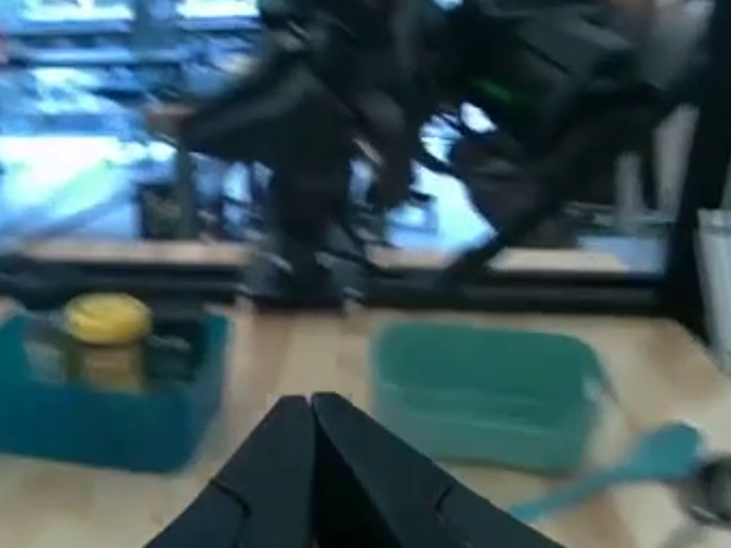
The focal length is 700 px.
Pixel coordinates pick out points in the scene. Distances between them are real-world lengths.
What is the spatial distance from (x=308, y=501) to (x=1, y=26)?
15.612 feet

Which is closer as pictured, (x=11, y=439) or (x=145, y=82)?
(x=11, y=439)

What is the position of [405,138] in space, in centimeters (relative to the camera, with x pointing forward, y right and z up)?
(34.3, 1.7, 6.4)

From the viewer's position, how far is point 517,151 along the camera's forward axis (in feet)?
1.239

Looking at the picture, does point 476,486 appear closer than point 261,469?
No

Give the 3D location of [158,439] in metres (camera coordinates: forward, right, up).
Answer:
(0.434, -0.135, -0.108)

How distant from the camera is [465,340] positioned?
1.798 feet

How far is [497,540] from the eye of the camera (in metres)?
0.064

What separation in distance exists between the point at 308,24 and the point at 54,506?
1.096 feet

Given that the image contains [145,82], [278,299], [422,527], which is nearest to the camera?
[422,527]

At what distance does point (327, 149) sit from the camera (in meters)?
0.396

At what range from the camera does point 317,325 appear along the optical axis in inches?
26.49

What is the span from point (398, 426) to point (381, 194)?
0.596 ft

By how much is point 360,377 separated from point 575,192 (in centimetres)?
26.1

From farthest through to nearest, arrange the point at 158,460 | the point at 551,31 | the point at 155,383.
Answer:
the point at 155,383, the point at 158,460, the point at 551,31

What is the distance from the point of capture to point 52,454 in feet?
1.479

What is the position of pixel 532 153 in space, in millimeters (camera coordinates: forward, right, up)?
(371, 82, 60)

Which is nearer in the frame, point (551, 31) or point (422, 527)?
point (422, 527)

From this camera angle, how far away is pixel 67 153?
428.7cm

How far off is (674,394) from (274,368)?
12.56 inches

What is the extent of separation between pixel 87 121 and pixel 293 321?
13.472 ft

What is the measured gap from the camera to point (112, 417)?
0.430 meters

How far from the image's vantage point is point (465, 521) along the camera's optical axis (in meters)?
0.068
